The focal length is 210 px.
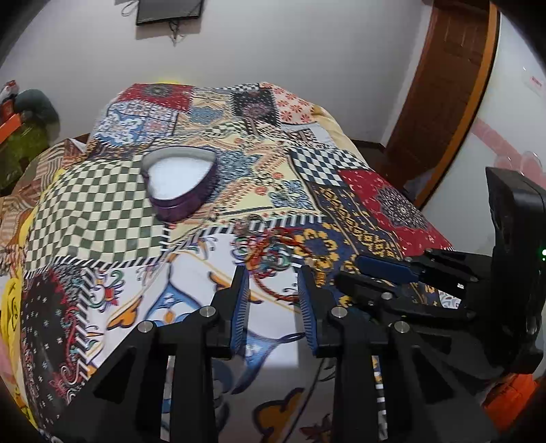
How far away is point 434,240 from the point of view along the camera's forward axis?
0.833 ft

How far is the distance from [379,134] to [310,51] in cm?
123.6

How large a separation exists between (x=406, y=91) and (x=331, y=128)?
1.705m

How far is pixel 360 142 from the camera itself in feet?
6.335

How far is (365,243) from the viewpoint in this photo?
21.0 centimetres

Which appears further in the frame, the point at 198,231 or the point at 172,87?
the point at 172,87

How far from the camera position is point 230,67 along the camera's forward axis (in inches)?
42.84

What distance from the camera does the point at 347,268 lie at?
170 millimetres

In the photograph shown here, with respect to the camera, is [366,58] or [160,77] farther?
[366,58]

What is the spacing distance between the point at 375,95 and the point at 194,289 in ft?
6.873

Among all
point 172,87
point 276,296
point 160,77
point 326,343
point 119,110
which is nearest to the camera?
point 326,343

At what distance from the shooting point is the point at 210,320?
0.238 ft

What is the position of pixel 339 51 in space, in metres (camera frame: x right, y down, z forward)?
(0.501, -1.275, 1.150)

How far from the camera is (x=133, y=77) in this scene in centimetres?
87.2

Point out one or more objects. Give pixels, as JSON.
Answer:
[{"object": "red bracelet", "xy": [270, 249]}, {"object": "wooden door", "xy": [440, 92]}]

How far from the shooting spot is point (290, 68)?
3.941ft

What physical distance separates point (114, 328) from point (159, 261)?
77 millimetres

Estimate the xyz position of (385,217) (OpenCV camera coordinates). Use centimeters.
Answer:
(16.7, -0.4, 28.2)
